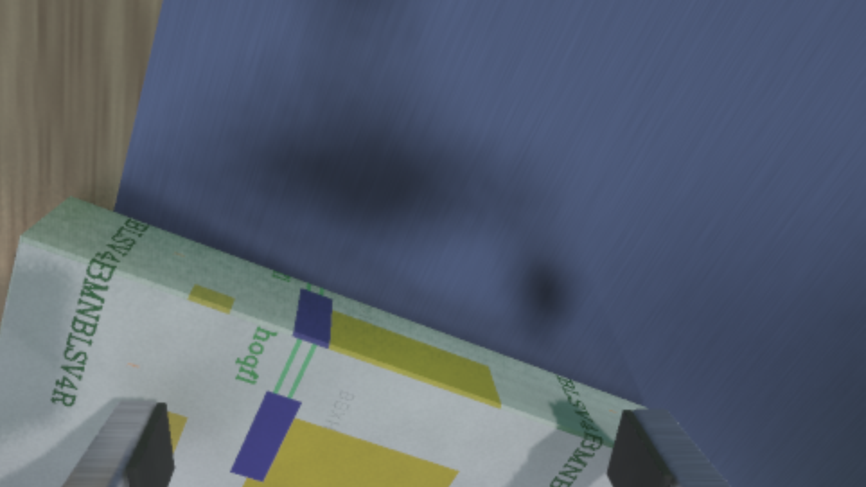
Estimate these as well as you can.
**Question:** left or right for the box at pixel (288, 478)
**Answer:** Left

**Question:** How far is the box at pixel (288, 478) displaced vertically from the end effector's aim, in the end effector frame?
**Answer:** Down by 1.8 cm

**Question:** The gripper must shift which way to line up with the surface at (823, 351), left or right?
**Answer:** Right

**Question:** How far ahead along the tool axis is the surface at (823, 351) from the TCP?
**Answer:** Roughly 2.9 cm

